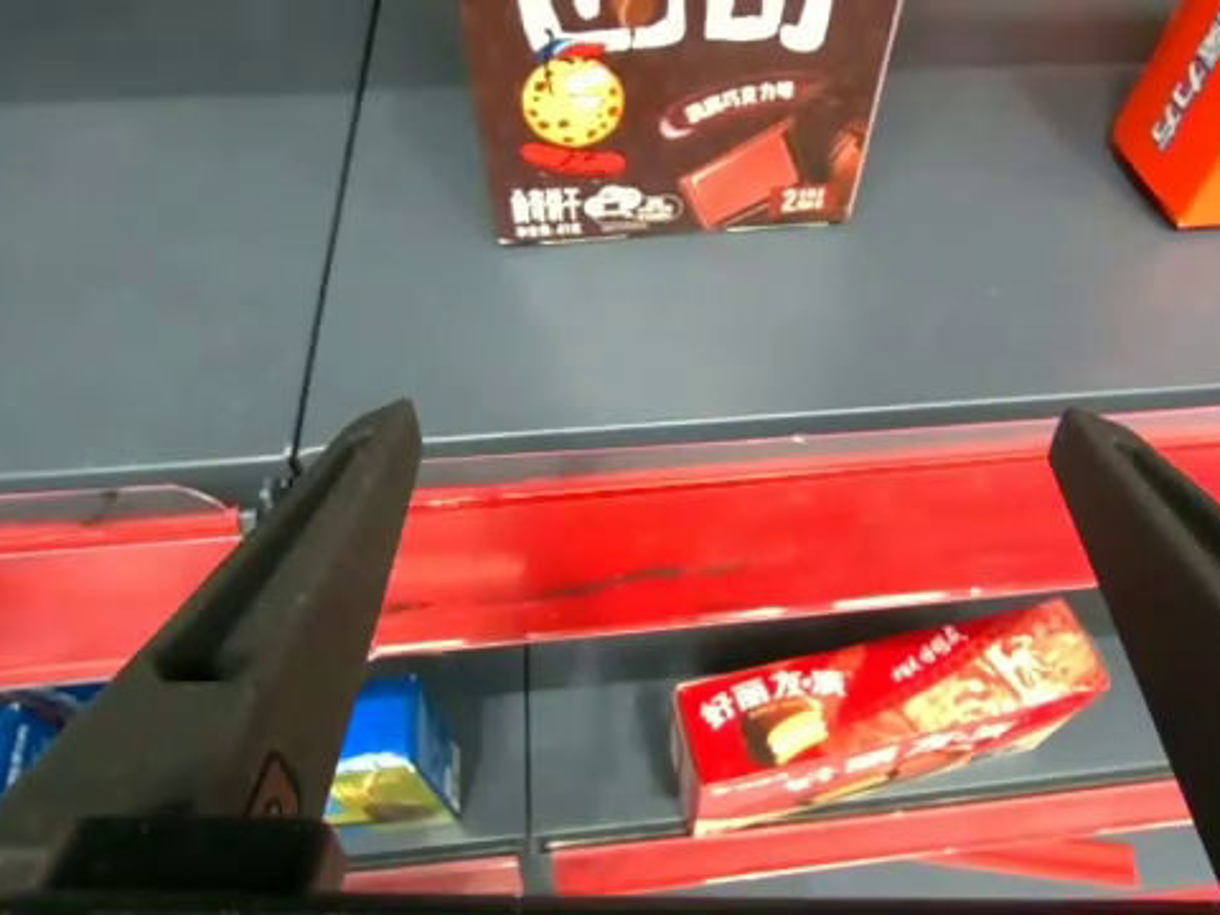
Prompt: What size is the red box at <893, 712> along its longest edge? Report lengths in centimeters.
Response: ~23.9 centimeters.

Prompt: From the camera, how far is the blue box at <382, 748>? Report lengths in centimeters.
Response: ~42.9 centimeters.

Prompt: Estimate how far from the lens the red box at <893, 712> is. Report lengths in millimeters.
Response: ~454 millimeters.

